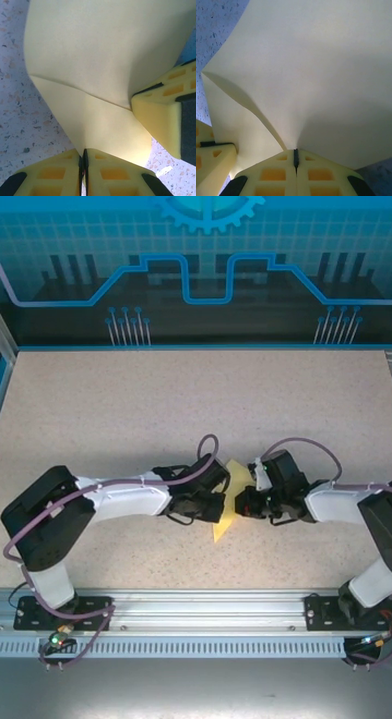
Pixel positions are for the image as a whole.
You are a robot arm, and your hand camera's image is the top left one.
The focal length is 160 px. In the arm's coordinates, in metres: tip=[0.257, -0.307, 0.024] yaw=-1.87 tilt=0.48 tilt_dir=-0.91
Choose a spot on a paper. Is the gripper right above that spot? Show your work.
Paper: pixel (114, 61)
Going straight down, the gripper lands at: (79, 148)
Offset right in the picture: about 0.023 m
Offset up in the picture: about 0.056 m
Picture right, in the arm's axes = (cos(yaw), sin(yaw)) = (cos(-1.87), sin(-1.87)) = (-0.295, -0.956)
Picture up, in the arm's axes = (-sin(yaw), cos(yaw)) = (0.956, -0.295)
Move = offset right * picture right + offset up * picture up = 0.023 * (-0.295, -0.956) + 0.056 * (0.956, -0.295) = (0.047, -0.039) m
Goal = tip + move = (0.257, -0.307) + (0.047, -0.039) = (0.304, -0.346) m
Length of the move = sqrt(0.047^2 + (-0.039)^2) = 0.061 m
Lined up (within 0.02 m)? 0.061 >= 0.02, so no
